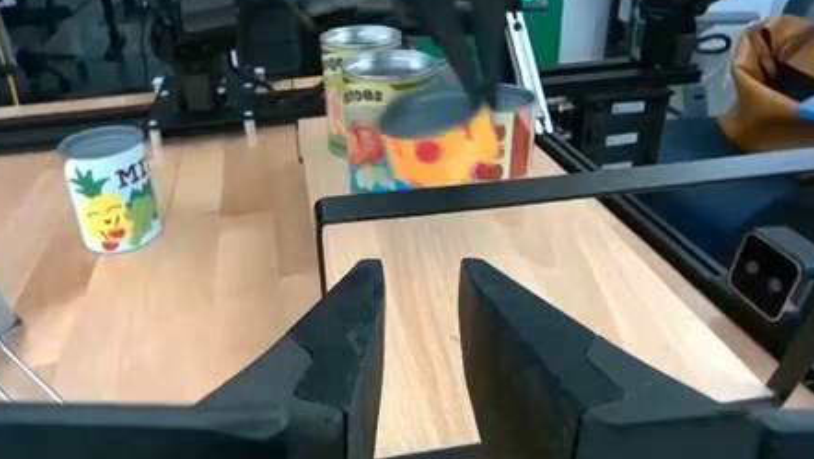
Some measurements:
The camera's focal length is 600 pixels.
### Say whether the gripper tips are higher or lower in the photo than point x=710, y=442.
higher

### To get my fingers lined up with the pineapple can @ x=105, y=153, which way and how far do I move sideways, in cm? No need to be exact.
left 21 centimeters

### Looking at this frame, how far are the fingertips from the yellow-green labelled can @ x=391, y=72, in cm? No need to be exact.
31 centimeters

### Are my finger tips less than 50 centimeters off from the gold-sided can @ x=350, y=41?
yes

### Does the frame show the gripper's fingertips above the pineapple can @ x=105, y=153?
no

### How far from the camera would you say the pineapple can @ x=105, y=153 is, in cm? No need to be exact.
45 centimeters

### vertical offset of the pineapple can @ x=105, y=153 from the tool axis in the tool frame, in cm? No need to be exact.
down 8 centimeters

